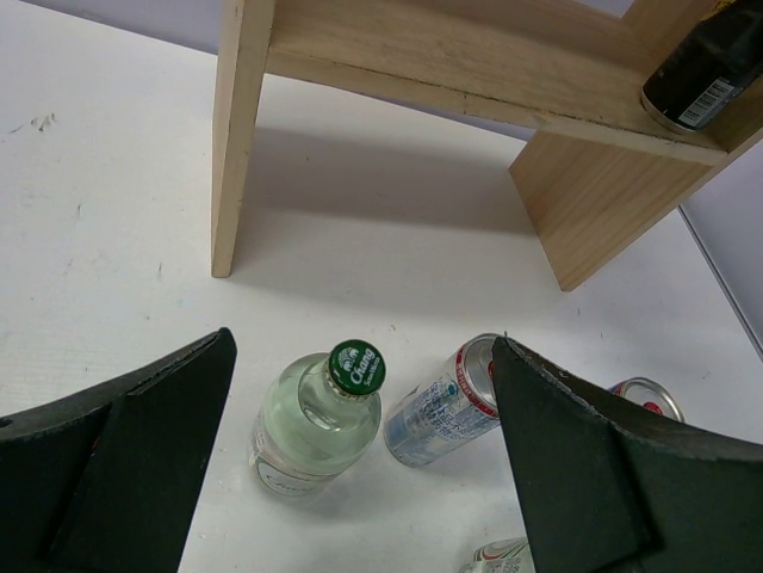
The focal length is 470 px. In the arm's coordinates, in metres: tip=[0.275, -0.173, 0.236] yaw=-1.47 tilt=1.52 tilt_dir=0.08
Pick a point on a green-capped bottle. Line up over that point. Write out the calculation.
Green-capped bottle: pixel (320, 417)
Going straight down, the gripper lands at: (279, 456)
Gap right in the image ~ 0.012 m
Gap up in the image ~ 0.011 m
Image right, in the arm's axes = (cos(yaw), sin(yaw)) = (cos(-1.47), sin(-1.47)) = (0.101, -0.995)
Image up, in the arm's axes = (-sin(yaw), cos(yaw)) = (0.995, 0.101)
Move = gap right * image right + gap up * image up = 0.012 * (0.101, -0.995) + 0.011 * (0.995, 0.101) = (0.012, -0.011) m
Target = tip + move = (0.275, -0.173) + (0.012, -0.011) = (0.287, -0.184) m
Distance to move = sqrt(0.012**2 + (-0.011)**2) = 0.016 m
Lined up already (within 0.02 m)? 0.016 < 0.02, so yes
